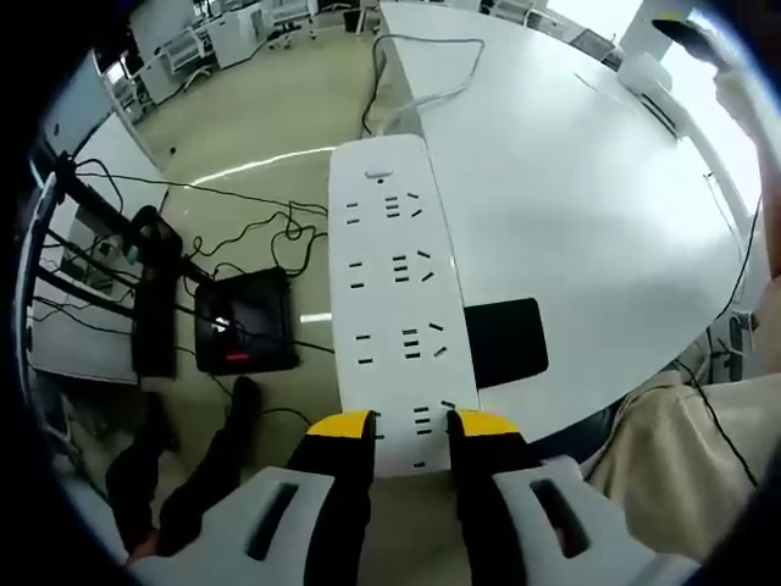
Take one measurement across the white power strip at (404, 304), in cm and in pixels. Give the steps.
True span ≈ 7.1 cm
Endpoints: (333, 316), (459, 295)
Span in pixels = sqrt((459 - 333)^2 + (316 - 295)^2) = 128 px
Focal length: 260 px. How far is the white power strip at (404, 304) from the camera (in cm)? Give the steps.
Depth = focal length * true span / span in pixels = 260 * 7.1 / 128 = 14.4 cm
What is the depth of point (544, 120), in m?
0.235
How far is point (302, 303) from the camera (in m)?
0.888
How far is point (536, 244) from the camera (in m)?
0.174
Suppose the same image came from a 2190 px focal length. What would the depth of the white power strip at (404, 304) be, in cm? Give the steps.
Depth = focal length * true span / span in pixels = 2190 * 7.1 / 128 = 121.5 cm
